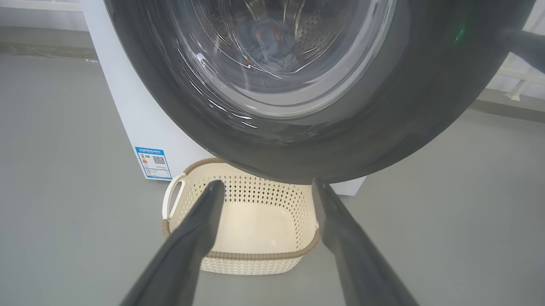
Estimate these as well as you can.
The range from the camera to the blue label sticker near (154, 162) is 54.4 cm.
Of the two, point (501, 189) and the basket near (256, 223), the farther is point (501, 189).
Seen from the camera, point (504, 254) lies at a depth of 53.4 cm.
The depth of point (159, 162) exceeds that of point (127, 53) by 20.5 cm.
